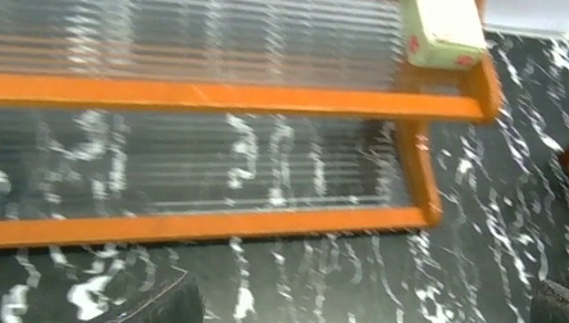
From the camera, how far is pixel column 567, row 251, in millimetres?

589 millimetres

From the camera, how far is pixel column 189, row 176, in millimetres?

541 millimetres

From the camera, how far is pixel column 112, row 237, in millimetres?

476 millimetres

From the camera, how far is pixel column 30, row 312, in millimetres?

457 millimetres

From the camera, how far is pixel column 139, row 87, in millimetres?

390 millimetres

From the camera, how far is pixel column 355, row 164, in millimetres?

586 millimetres

